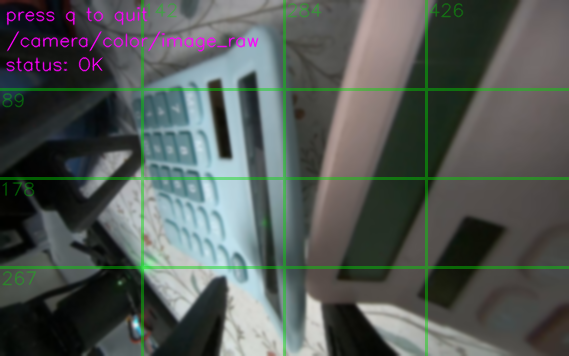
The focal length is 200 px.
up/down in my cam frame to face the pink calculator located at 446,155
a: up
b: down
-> a
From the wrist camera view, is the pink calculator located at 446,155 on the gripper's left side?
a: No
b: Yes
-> a
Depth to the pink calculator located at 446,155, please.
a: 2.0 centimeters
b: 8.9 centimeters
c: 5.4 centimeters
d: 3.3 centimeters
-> c
